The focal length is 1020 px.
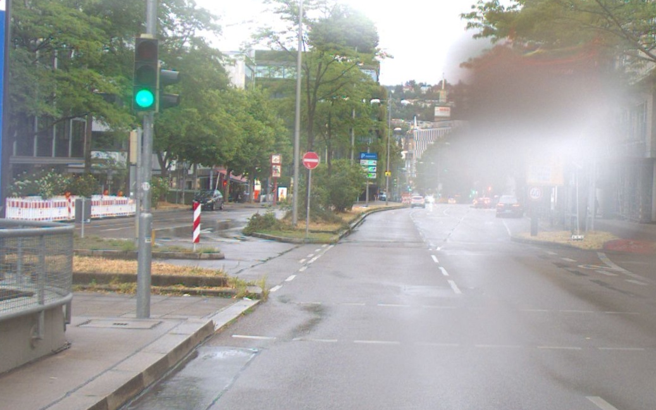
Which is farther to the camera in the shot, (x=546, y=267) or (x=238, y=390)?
(x=546, y=267)

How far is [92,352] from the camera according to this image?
928cm

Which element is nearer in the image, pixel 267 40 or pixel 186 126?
pixel 267 40

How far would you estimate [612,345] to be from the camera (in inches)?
461

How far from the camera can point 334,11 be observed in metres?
48.8

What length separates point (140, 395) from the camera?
8.37 meters

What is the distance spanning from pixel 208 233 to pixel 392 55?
2250 cm

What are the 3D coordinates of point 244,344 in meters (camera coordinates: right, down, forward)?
(-0.89, 1.42, 11.07)

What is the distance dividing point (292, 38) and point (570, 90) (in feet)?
43.1

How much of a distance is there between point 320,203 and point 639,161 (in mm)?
28274

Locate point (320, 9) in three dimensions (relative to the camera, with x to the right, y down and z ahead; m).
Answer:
(-0.36, -8.87, 48.94)

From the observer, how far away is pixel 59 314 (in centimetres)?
924

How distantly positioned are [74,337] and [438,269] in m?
14.7

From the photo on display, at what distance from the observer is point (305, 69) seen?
48537 millimetres

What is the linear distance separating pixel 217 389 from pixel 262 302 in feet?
23.0

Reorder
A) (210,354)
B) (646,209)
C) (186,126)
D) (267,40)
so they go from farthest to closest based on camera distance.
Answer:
1. (186,126)
2. (646,209)
3. (267,40)
4. (210,354)

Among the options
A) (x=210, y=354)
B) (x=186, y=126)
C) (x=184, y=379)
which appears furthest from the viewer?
(x=186, y=126)

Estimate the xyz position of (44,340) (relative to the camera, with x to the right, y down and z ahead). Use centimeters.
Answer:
(-235, 108, 878)

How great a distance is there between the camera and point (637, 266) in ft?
89.5

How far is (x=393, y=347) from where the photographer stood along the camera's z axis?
11048 millimetres

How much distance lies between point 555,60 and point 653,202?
2615 centimetres

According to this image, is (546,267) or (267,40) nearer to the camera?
(546,267)

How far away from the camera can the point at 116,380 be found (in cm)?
809
